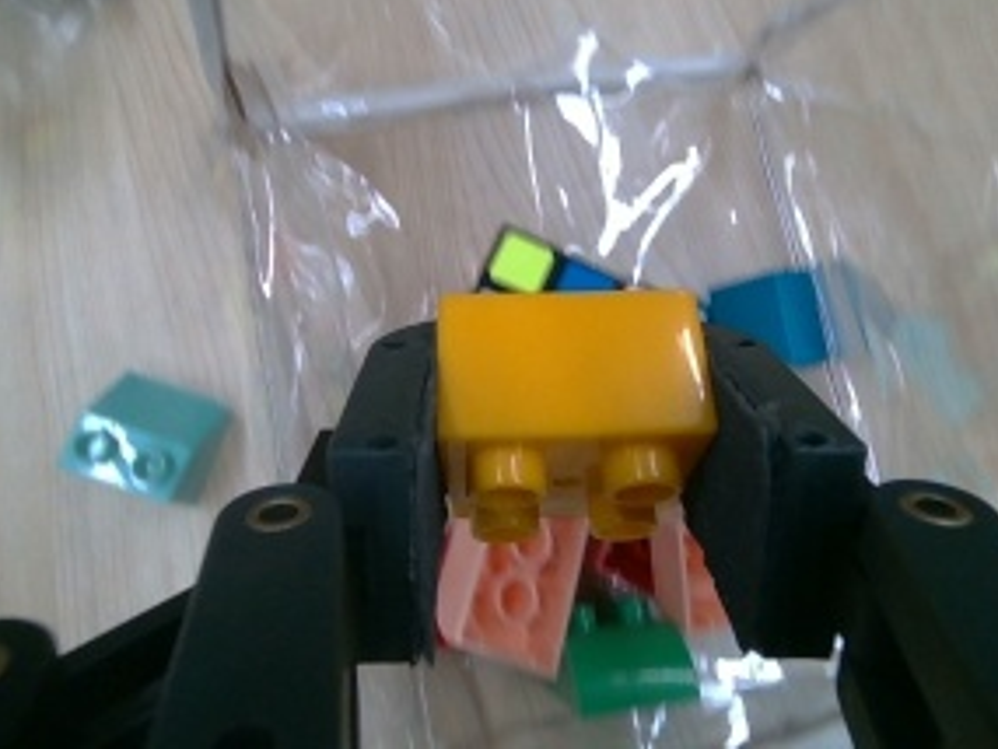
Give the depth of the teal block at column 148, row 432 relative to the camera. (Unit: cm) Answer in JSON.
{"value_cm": 20.9}

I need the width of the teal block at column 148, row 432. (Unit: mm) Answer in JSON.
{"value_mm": 36}

